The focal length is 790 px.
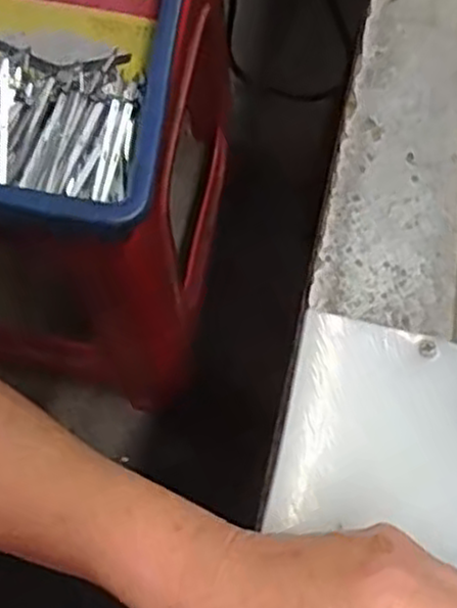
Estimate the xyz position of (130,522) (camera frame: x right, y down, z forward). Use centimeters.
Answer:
(-3.3, 7.3, 25.8)

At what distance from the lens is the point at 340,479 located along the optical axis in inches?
11.99

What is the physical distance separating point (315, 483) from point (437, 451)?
0.166 ft

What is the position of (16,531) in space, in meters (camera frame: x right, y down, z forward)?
(-0.073, 0.080, 0.269)

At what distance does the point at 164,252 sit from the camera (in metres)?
0.566

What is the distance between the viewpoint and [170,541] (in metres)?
0.254

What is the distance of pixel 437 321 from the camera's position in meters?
0.330

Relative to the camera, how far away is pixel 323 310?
32.6 centimetres

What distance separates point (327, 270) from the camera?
1.088 feet

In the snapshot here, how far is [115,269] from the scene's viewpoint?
0.565 meters

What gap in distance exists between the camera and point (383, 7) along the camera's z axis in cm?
36.4

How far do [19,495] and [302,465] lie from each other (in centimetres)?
10.8

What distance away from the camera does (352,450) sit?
12.10 inches

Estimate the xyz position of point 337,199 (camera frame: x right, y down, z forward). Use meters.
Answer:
(0.047, -0.044, 0.341)
